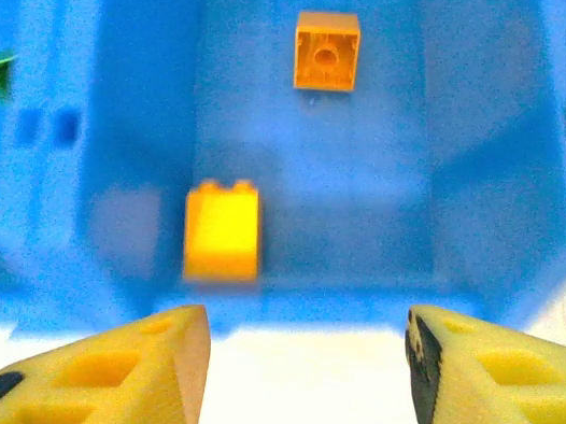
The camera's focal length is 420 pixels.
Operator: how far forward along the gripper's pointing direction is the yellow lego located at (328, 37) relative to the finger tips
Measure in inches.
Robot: 5.9 in
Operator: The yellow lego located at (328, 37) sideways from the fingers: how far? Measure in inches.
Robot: right: 0.5 in
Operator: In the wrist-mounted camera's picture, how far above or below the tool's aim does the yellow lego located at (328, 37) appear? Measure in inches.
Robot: up: 1.5 in
